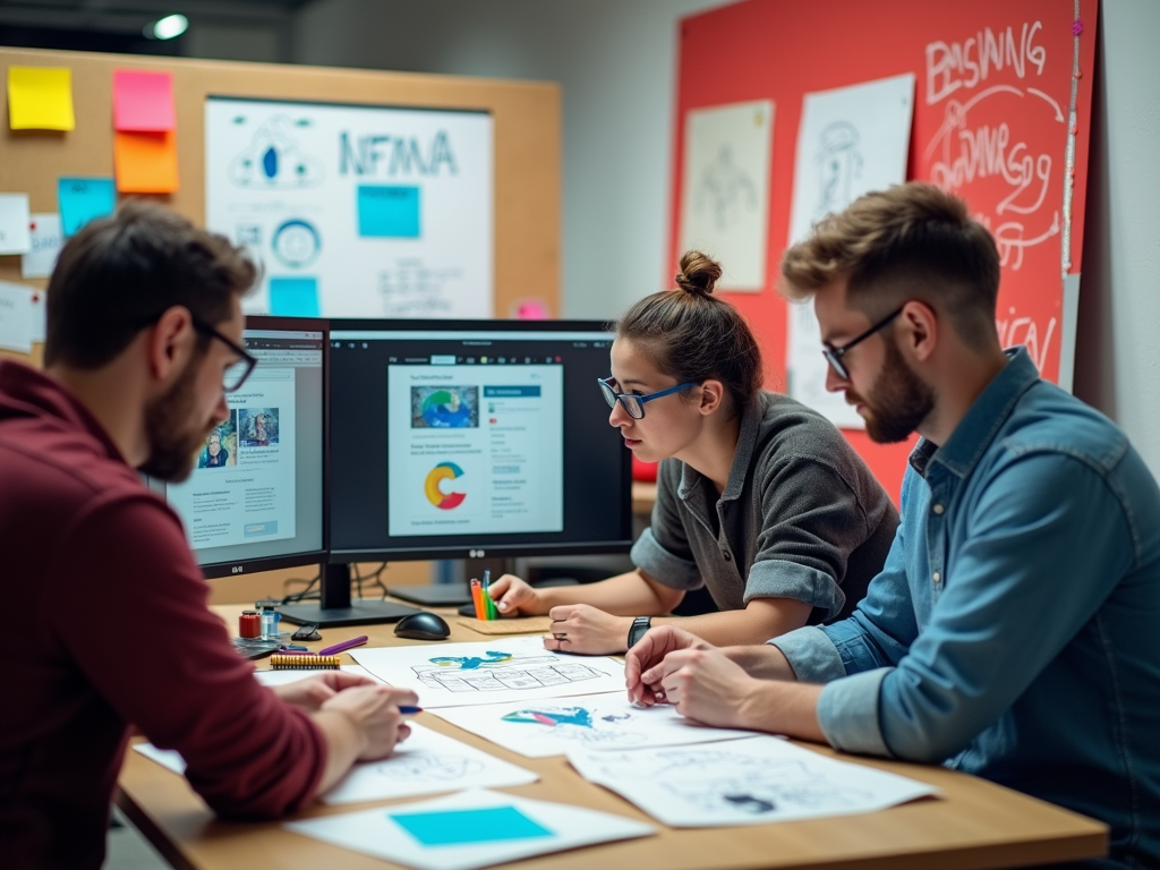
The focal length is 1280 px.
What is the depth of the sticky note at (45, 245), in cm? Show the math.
Edges: (50, 213), (35, 278)
Real size ≈ 16.6 cm
Size in pixels = √((50 - 35)² + (278 - 213)²) = 67 px
Depth = focal length · real size / size in pixels = 1280 · 16.6 / 67 = 317.1 cm
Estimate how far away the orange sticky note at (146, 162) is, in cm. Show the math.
Edges: (114, 162), (177, 162)
Real size ≈ 16.3 cm
Size in pixels = 177 - 114 = 63 px
Depth = focal length · real size / size in pixels = 1280 · 16.3 / 63 = 331.2 cm
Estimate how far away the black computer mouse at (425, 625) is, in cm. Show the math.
Edges: (394, 629), (450, 632)
Real size ≈ 9.0 cm
Size in pixels = √((450 - 394)² + (632 - 629)²) = 56 px
Depth = focal length · real size / size in pixels = 1280 · 9.0 / 56 = 205.7 cm
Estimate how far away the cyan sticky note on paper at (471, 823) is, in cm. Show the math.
Edges: (389, 816), (554, 834)
Real size ≈ 15.0 cm
Size in pixels = √((554 - 389)² + (834 - 816)²) = 166 px
Depth = focal length · real size / size in pixels = 1280 · 15.0 / 166 = 115.7 cm
